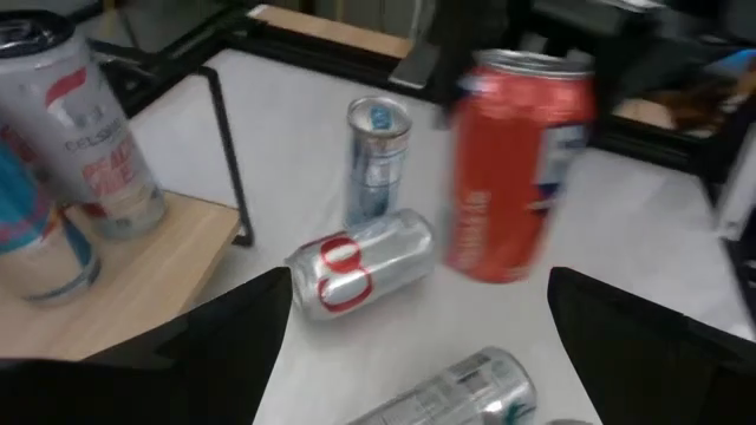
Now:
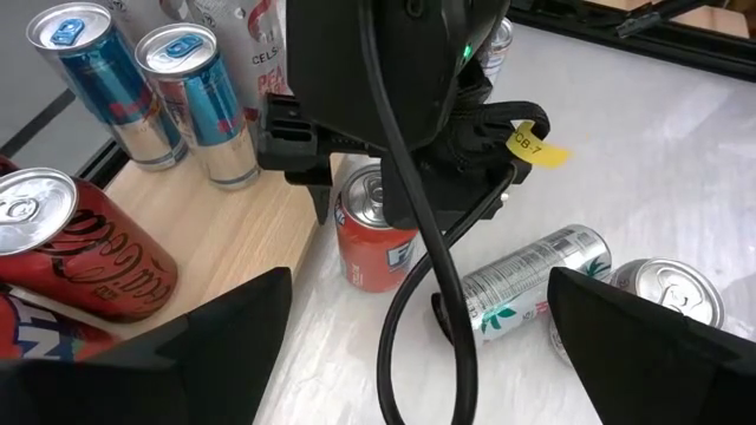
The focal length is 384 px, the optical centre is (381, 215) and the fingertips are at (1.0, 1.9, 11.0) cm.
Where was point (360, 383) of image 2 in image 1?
out of view
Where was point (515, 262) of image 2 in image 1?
[410, 409]
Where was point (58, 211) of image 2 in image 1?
out of view
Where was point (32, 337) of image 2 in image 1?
out of view
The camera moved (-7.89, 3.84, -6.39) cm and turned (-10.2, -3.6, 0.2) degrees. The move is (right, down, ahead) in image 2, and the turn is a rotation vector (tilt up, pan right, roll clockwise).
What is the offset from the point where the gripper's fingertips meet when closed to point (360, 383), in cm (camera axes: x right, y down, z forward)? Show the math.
In image 1: out of view, so can't triangulate
Estimated depth ≈ 32.1 cm
Right of the camera = (x − centre x) × depth / focal length = (360 − 381) × 32.1 / 384 = -1.8 cm
Down from the camera = (y − centre y) × depth / focal length = (383 − 215) × 32.1 / 384 = 14.0 cm
Offset = (right, down, depth) − fingertips = (-1.8, 14.0, 32.1) − (1.0, 1.9, 11.0) = (-2.8, 12.1, 21.1) cm
If I closed now, would that point be between the fingertips? no
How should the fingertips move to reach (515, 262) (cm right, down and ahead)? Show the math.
In image 1: (410, 409)
Lens distortion: small
With the camera's turn undone = (410, 409) rotated by (10.2, 3.6, -0.2) degrees = (432, 330)
Disparity in x = 432 − 515 = -83 px
Pixels from centre = 432 − 381 = 51 px
Depth = (focal length × move right − pixels from centre × move ahead) / disparity = (384 × (-7.89) − 51 × (-6.39)) / (-83) = (-3029.76 − (-325.89)) / (-83) = -2703.87 / (-83) = 32.6 cm
Right of the camera = (x − centre x) × depth / focal length = (515 − 381) × 32.6 / 384 = 11.4 cm
Down from the camera = (y − centre y) × depth / focal length = (262 − 215) × 32.6 / 384 = 4.0 cm
Offset = (right, down, depth) − fingertips = (11.4, 4.0, 32.6) − (1.0, 1.9, 11.0) = (10.4, 2.1, 21.6) cm
If I closed now, would that point be between the fingertips? no
